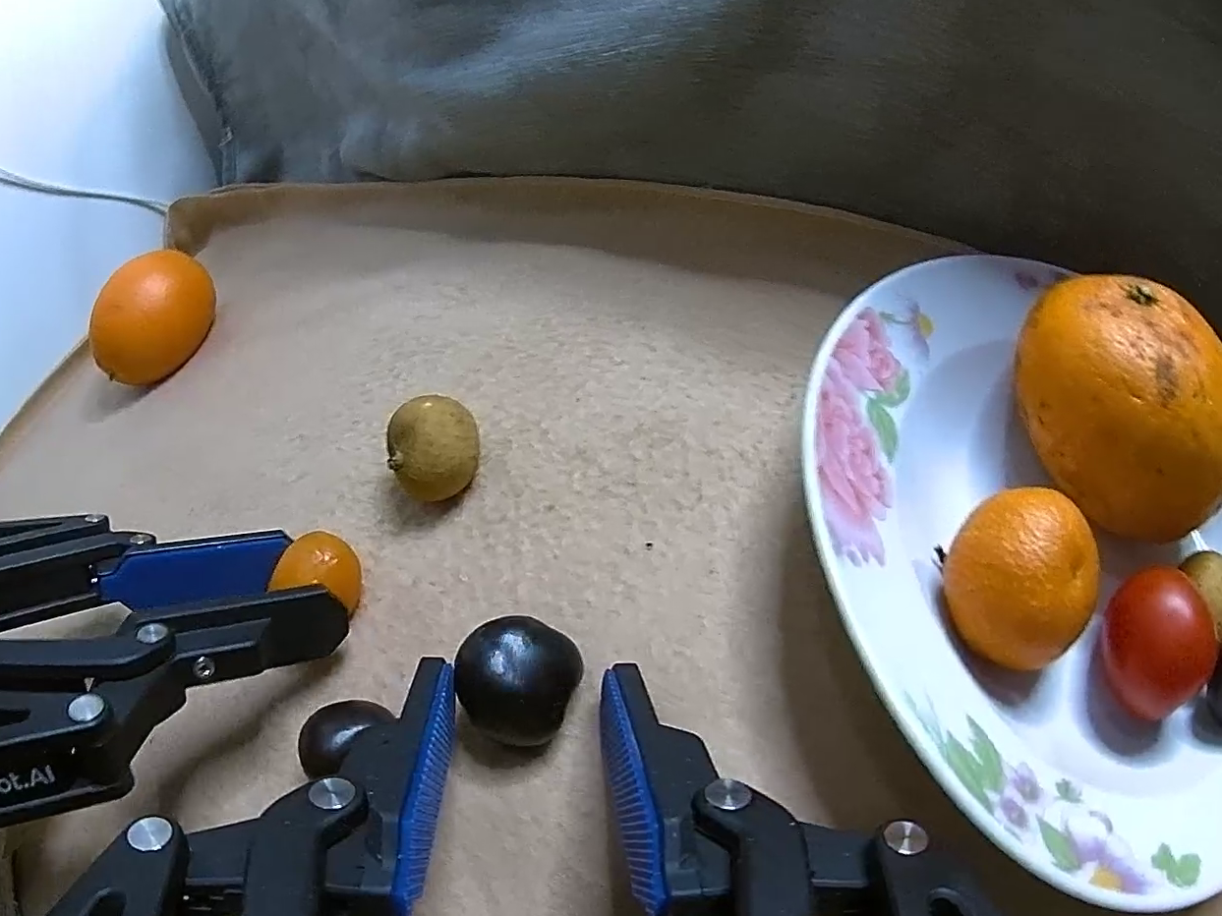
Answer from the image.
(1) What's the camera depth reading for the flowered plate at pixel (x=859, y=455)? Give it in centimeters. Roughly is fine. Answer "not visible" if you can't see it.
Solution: 12 cm
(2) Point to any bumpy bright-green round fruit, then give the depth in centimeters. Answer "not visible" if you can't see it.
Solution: not visible
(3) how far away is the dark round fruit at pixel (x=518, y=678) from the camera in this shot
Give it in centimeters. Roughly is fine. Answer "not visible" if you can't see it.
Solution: 11 cm
